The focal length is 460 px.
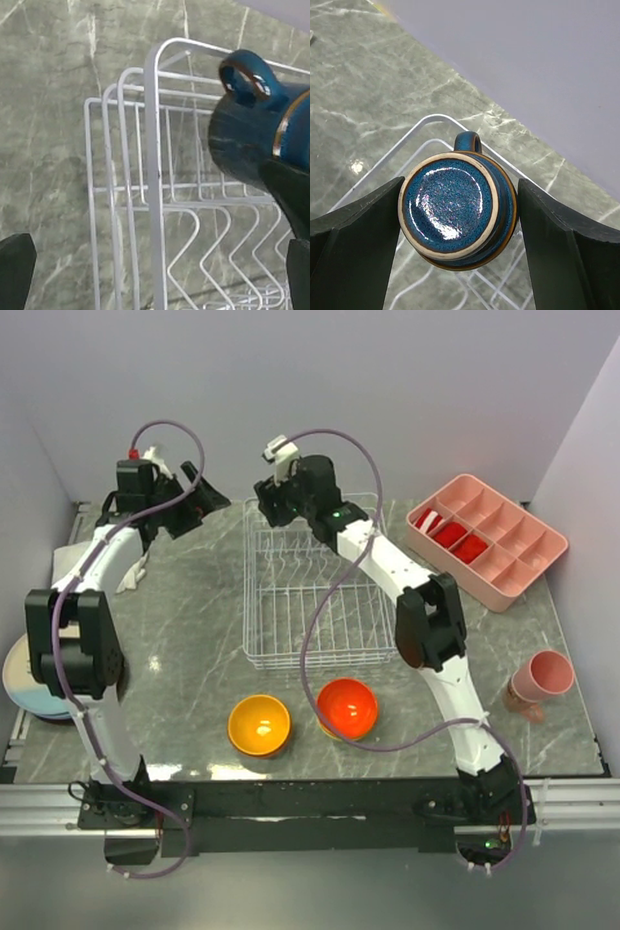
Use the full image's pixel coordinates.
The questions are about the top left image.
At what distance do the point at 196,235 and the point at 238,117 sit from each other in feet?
0.590

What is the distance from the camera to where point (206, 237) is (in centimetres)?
41.4

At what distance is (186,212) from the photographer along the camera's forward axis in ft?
1.317

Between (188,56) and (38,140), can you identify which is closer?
(38,140)

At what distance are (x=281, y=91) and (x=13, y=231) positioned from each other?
191mm

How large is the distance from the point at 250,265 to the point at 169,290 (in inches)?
4.31

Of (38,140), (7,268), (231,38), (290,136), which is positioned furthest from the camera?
(231,38)

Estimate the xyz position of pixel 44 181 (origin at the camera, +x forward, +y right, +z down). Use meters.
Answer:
(0.318, -0.076, 0.019)

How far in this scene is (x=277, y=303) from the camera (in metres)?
0.466

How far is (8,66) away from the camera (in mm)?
309

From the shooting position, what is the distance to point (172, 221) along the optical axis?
390 millimetres

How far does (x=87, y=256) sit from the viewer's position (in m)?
0.335

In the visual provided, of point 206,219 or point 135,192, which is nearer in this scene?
point 135,192

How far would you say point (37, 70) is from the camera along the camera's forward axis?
0.322 metres

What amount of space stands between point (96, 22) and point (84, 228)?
15.5cm

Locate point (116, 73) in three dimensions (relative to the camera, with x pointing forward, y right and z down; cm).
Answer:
(36.5, -3.0, -6.3)

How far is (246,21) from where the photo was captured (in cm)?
47.1
